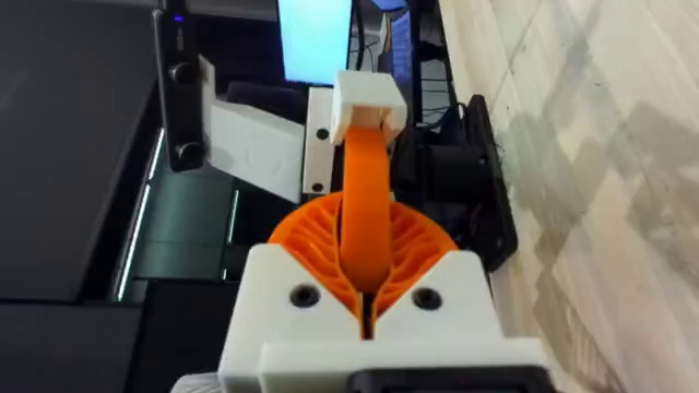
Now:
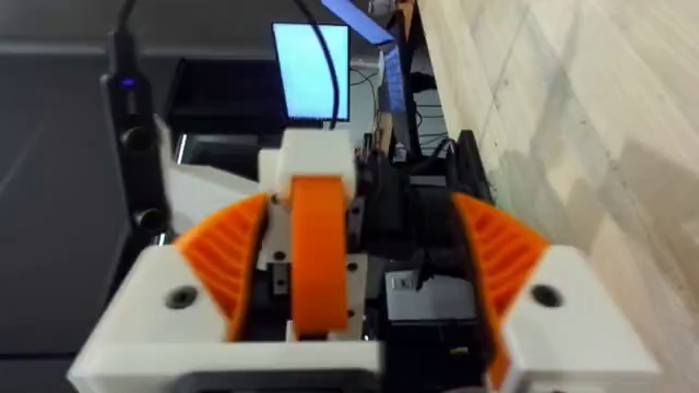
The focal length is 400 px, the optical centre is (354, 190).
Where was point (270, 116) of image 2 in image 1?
[266, 77]
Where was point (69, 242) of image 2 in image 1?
[57, 194]
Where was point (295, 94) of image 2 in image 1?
[293, 57]
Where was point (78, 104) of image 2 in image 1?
[66, 52]
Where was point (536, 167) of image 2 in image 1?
[547, 127]
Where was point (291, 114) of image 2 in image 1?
[288, 76]
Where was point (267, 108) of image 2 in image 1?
[262, 70]
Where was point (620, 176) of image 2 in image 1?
[628, 131]
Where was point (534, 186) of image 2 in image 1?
[543, 144]
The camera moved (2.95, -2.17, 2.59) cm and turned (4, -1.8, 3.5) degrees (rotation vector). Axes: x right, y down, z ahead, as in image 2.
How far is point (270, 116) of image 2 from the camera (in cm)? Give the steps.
Same point in image 1: (266, 77)
Lens distortion: small
Corrected for the turn = (266, 77) rotated by (-4, 1.8, -3.5) degrees = (275, 112)
Shift in x = 275 − 270 = 5 px, too small to triangulate
Depth ≈ 337.8 cm
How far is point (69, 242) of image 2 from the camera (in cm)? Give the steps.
Same point in image 1: (57, 194)
Lens distortion: small
Corrected for the turn = (57, 194) rotated by (-4, 1.8, -3.5) degrees = (76, 239)
Shift in x = 76 − 69 = 7 px, too small to triangulate
Depth ≈ 262.8 cm
